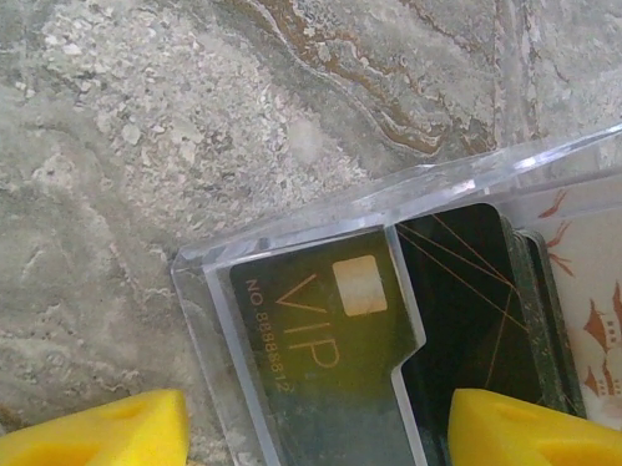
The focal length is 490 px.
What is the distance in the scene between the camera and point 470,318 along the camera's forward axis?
0.294ft

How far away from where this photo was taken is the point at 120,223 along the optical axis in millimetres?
98

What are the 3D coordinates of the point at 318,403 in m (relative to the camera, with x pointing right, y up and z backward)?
(0.001, -0.033, -0.096)

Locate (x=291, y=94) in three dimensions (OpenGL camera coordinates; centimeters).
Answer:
(-0.5, 3.7, -13.1)

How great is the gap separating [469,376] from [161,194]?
0.07m

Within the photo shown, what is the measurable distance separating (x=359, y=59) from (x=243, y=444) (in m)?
0.11

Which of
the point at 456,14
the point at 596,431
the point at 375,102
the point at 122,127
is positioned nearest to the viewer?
the point at 596,431

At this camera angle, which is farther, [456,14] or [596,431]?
[456,14]

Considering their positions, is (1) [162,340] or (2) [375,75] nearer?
(1) [162,340]

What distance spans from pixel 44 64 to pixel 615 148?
31.1 centimetres

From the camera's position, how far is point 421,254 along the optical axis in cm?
9.0

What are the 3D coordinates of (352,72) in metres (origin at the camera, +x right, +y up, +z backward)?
(0.012, 0.048, -0.148)

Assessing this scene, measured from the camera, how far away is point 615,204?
9.9cm

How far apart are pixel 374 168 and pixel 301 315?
0.07 metres

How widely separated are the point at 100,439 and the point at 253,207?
63mm

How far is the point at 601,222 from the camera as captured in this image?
0.10m

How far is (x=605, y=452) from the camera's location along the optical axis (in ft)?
0.22

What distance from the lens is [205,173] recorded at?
0.11 meters

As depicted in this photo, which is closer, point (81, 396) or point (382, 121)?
point (81, 396)

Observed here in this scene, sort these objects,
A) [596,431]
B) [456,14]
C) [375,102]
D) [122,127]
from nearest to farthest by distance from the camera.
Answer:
1. [596,431]
2. [122,127]
3. [375,102]
4. [456,14]

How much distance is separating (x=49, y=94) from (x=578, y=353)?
0.387 ft

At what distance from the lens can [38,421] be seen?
0.277ft

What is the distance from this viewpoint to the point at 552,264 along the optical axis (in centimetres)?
10.0
